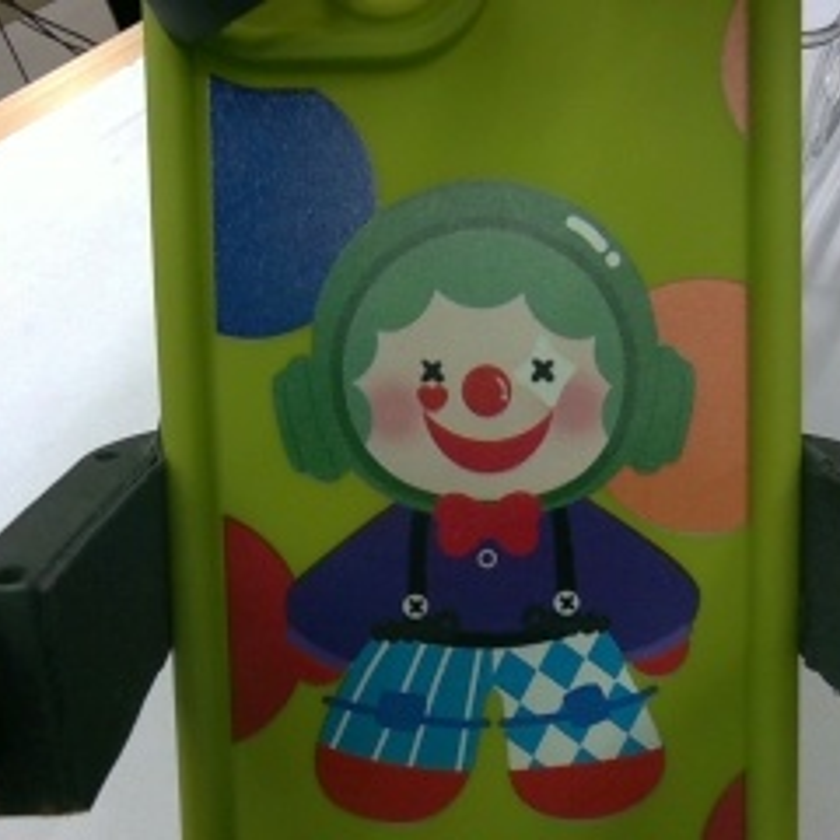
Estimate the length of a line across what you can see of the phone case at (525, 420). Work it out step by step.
Physical size ≈ 6.8 cm
Edges: (162, 420), (796, 420)
Size in the image = 796 − 162 = 634 px
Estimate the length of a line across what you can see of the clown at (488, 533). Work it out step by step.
Physical size ≈ 6.0 cm
Edges: (478, 183), (495, 736)
Size in the image = √((495 − 478)² + (736 − 183)²) = 553 px
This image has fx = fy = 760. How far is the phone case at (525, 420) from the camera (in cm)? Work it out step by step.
Distance = focal length × physical size / size in the image = 760 × 6.8 / 634 = 8.2 cm
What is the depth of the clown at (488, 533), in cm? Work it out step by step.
Distance = focal length × physical size / size in the image = 760 × 6.0 / 553 = 8.2 cm
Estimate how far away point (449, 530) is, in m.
0.08
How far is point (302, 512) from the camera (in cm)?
8.4
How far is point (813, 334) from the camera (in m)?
0.22
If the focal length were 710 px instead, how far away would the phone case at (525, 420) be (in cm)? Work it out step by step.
Distance = focal length × physical size / size in the image = 710 × 6.8 / 634 = 7.6 cm
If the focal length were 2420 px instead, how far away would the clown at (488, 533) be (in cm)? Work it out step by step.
Distance = focal length × physical size / size in the image = 2420 × 6.0 / 553 = 26.3 cm
